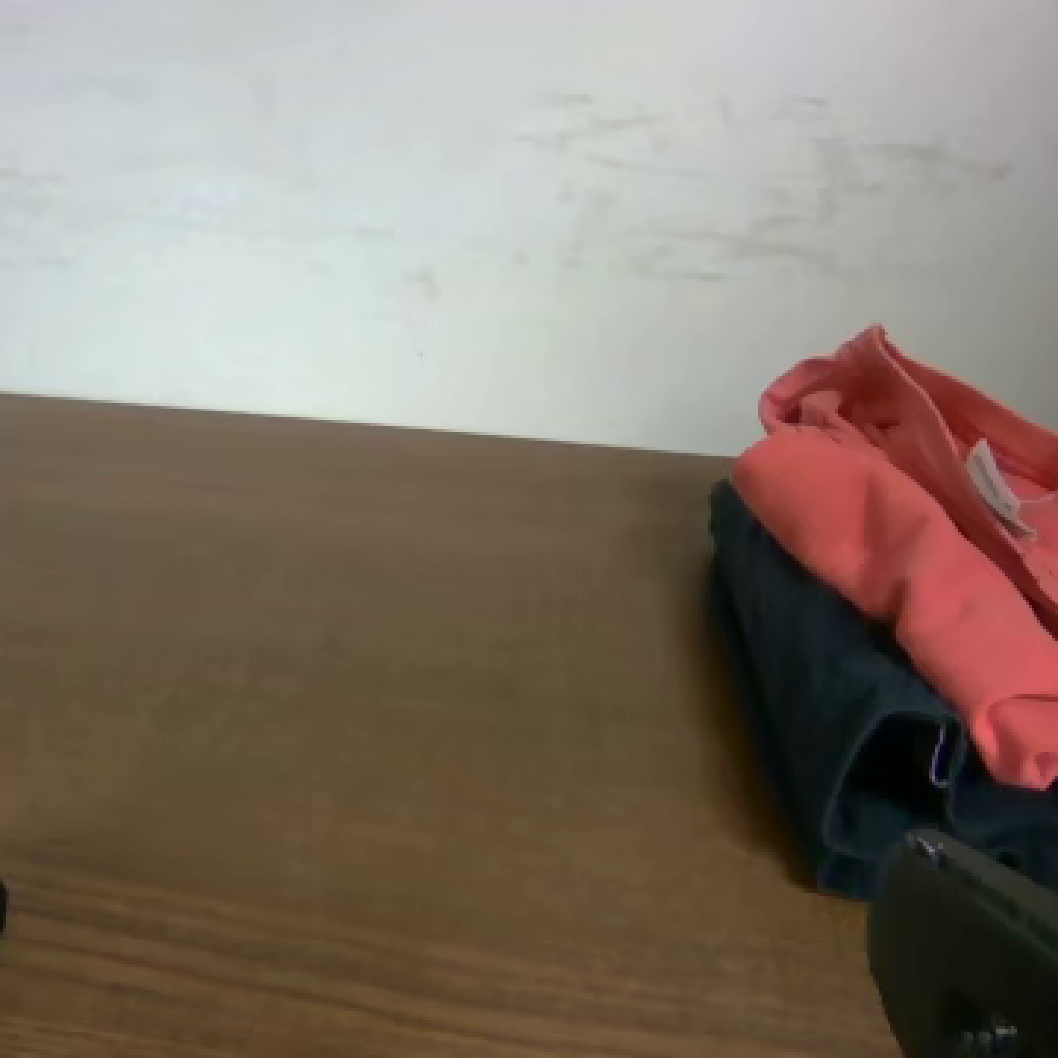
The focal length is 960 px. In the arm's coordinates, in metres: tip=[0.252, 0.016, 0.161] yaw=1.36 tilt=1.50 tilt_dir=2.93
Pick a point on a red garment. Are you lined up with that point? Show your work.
Red garment: pixel (1030, 574)
Spot straight below the gripper: below the image
Error right in the image ≈ 0.211 m
Error up in the image ≈ 0.217 m
Image right, in the arm's axes = (cos(yaw), sin(yaw)) = (cos(1.36), sin(1.36)) = (0.209, 0.978)
Image up, in the arm's axes = (-sin(yaw), cos(yaw)) = (-0.978, 0.209)
Move = error right * image right + error up * image up = 0.211 * (0.209, 0.978) + 0.217 * (-0.978, 0.209) = (-0.168, 0.252) m
Target = tip + move = (0.252, 0.016) + (-0.168, 0.252) = (0.084, 0.268) m
Distance to move = sqrt((-0.168)^2 + 0.252^2) = 0.303 m
Lined up (within 0.02 m)? 0.303 >= 0.02, so no
